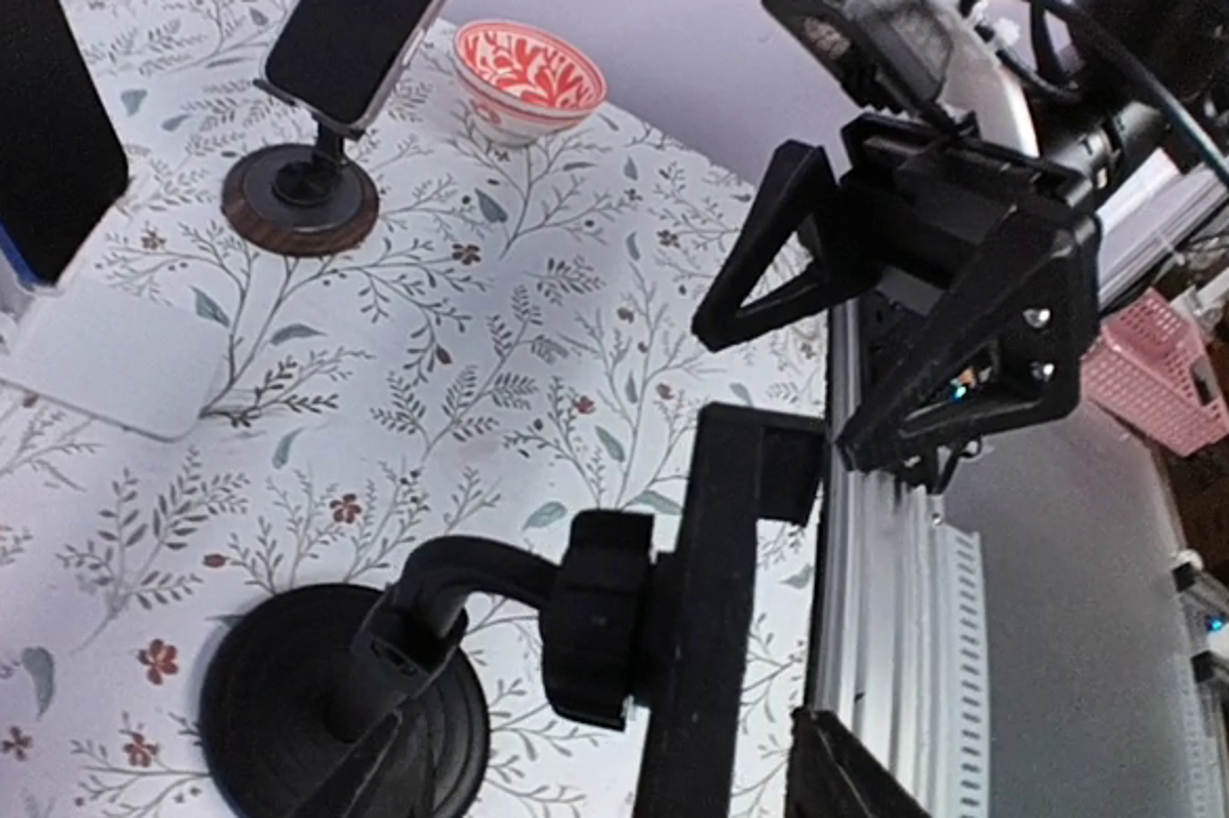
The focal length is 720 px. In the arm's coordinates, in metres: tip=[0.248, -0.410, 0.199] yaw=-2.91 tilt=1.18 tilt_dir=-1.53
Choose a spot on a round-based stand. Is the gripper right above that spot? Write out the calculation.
Round-based stand: at (297, 209)
Going straight down, the gripper lands at: (608, 746)
Offset right in the image ~ -0.109 m
Offset up in the image ~ 0.287 m
Image right, in the arm's axes = (cos(yaw), sin(yaw)) = (cos(-2.91), sin(-2.91)) = (-0.973, -0.230)
Image up, in the arm's axes = (-sin(yaw), cos(yaw)) = (0.230, -0.973)
Move = offset right * image right + offset up * image up = -0.109 * (-0.973, -0.230) + 0.287 * (0.230, -0.973) = (0.172, -0.254) m
Target = tip + move = (0.248, -0.410) + (0.172, -0.254) = (0.420, -0.664) m
Distance to move = sqrt(0.172**2 + (-0.254)**2) = 0.307 m
Lined up (within 0.02 m)? 0.307 >= 0.02, so no
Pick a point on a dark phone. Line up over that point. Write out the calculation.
Dark phone: at (30, 141)
Going straight down, the gripper lands at: (608, 746)
Offset right in the image ~ -0.183 m
Offset up in the image ~ 0.152 m
Image right, in the arm's axes = (cos(yaw), sin(yaw)) = (cos(-2.91), sin(-2.91)) = (-0.973, -0.230)
Image up, in the arm's axes = (-sin(yaw), cos(yaw)) = (0.230, -0.973)
Move = offset right * image right + offset up * image up = -0.183 * (-0.973, -0.230) + 0.152 * (0.230, -0.973) = (0.213, -0.106) m
Target = tip + move = (0.248, -0.410) + (0.213, -0.106) = (0.461, -0.516) m
Distance to move = sqrt(0.213**2 + (-0.106)**2) = 0.238 m
Lined up before moving (within 0.02 m)? 0.238 >= 0.02, so no
